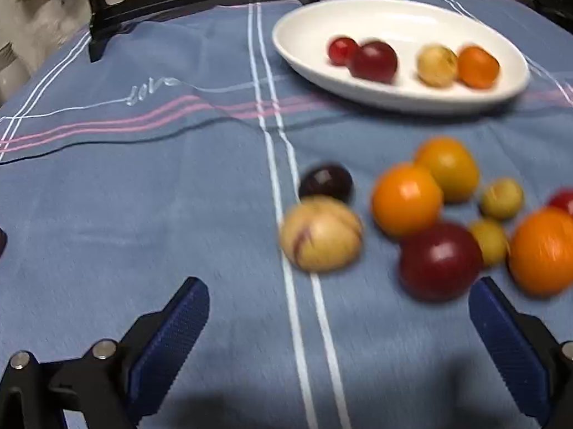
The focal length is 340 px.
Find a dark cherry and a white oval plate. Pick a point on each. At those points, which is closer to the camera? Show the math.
Dark cherry: pixel (330, 179), depth ≈ 18.4 cm
White oval plate: pixel (407, 24), depth ≈ 38.8 cm
Comparison: 18.4 < 38.8
Closer: dark cherry
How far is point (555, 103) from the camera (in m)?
0.28
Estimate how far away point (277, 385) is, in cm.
12.4
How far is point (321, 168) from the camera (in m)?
0.19
